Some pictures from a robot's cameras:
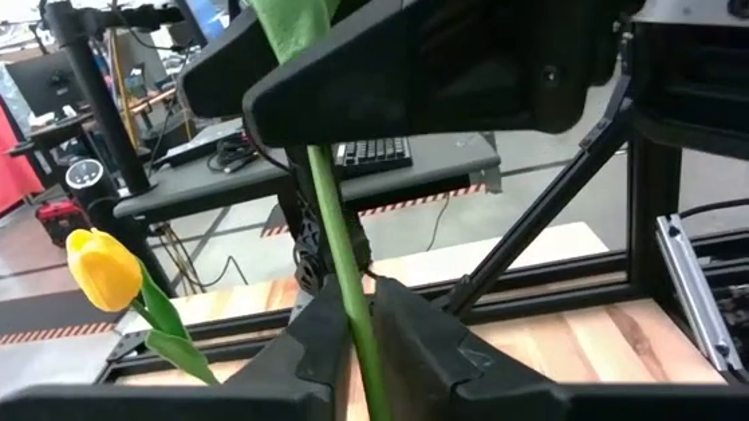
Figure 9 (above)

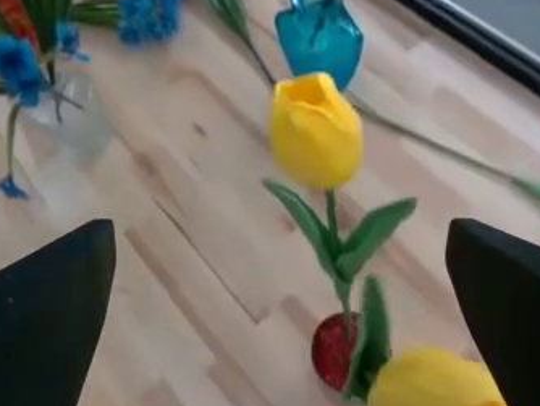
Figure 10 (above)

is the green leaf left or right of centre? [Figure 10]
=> right
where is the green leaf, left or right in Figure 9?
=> left
